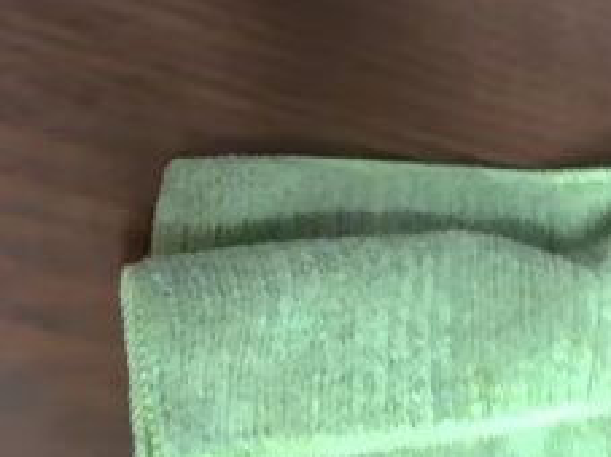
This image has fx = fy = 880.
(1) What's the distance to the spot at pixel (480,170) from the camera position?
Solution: Roughly 27.6 centimetres
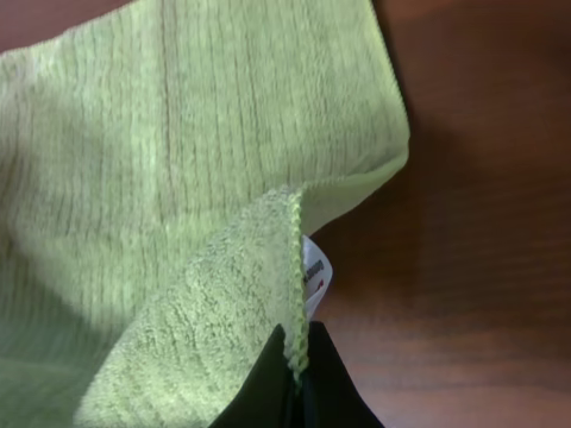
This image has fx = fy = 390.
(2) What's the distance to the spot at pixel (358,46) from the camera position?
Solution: Roughly 19.3 centimetres
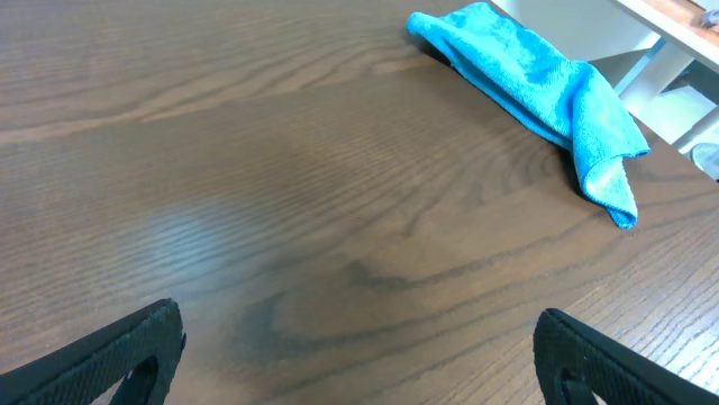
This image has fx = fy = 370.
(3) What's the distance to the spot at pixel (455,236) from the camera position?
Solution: Roughly 28.3 centimetres
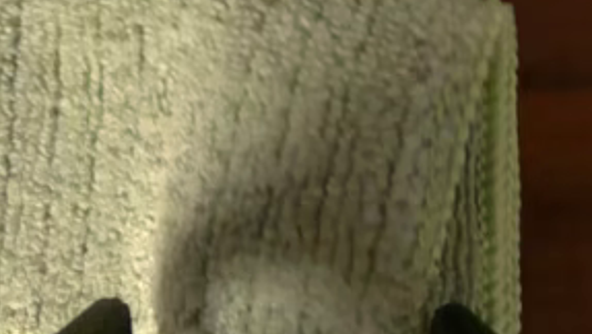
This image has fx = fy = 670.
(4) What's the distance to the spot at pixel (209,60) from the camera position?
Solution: Roughly 10.2 centimetres
